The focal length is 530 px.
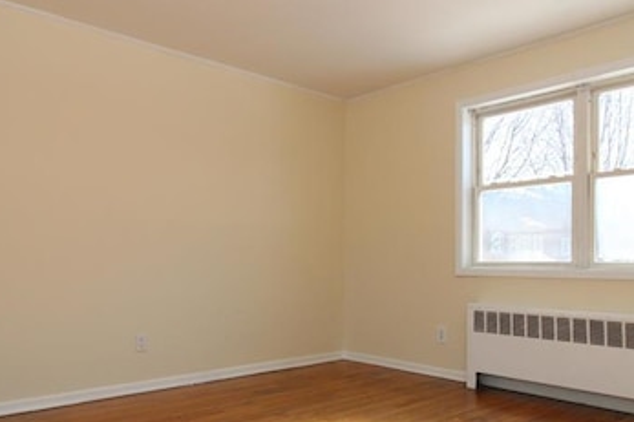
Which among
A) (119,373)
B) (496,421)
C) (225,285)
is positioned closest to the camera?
(496,421)

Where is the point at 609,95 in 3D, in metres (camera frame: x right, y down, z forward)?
(2.08, -0.80, 3.88)

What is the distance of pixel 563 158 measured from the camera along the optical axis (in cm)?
410

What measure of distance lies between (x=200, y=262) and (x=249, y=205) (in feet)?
2.35

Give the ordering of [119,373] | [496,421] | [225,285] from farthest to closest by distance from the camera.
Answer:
[225,285], [119,373], [496,421]

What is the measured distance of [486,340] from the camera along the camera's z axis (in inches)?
159

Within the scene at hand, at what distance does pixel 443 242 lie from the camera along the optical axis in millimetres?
4662

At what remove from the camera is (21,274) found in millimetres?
3531

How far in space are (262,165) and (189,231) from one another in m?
0.98

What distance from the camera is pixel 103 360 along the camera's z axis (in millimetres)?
3822

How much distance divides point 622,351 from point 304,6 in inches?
120

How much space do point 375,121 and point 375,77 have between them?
1.63ft

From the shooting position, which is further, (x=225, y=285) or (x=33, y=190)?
(x=225, y=285)

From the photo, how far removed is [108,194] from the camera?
3.98 metres

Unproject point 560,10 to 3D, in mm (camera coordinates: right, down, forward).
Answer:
(1597, -1296, 3648)

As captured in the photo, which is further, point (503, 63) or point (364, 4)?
point (503, 63)

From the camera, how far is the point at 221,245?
461 centimetres

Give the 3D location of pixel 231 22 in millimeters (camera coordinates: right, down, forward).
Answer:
(-598, -1293, 3930)

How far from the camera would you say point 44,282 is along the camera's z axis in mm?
3624

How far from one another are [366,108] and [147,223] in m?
2.52

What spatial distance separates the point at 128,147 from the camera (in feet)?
13.5

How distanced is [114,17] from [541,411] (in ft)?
13.0
